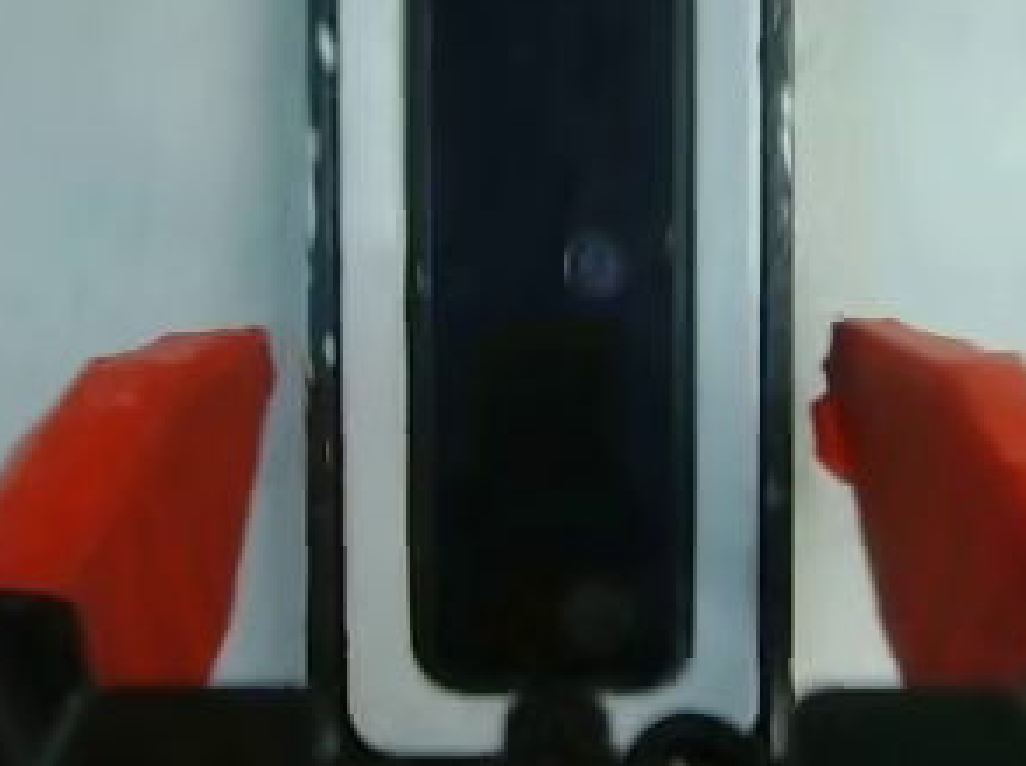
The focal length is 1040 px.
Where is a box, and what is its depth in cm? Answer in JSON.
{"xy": [362, 236], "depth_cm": 10.9}
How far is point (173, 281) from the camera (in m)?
0.13
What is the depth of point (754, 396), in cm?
10.9
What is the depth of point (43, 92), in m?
0.13
